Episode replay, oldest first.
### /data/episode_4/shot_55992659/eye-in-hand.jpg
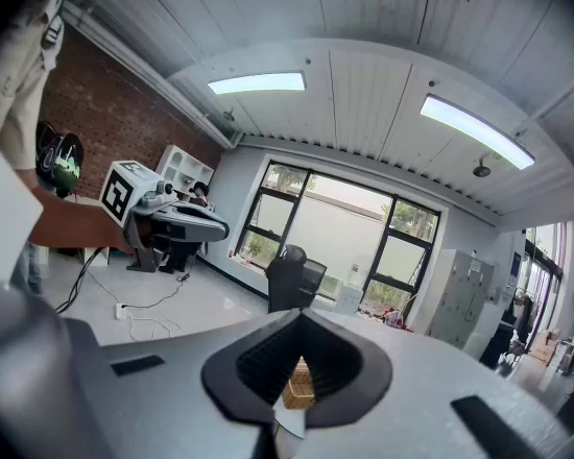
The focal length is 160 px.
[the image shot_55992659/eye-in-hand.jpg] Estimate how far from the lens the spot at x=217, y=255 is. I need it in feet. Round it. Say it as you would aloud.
Ten feet.
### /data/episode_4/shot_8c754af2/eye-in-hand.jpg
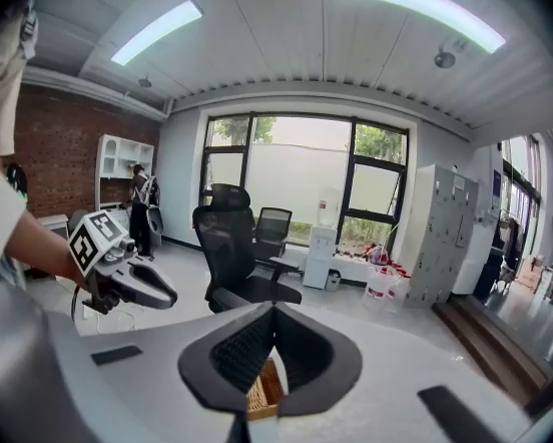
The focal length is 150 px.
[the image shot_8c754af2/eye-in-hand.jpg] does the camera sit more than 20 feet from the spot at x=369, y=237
No.
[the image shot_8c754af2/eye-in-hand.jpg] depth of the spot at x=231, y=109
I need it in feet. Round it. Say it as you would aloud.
Eight feet.
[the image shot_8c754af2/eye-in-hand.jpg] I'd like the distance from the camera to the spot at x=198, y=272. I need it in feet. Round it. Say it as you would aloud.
Six feet.
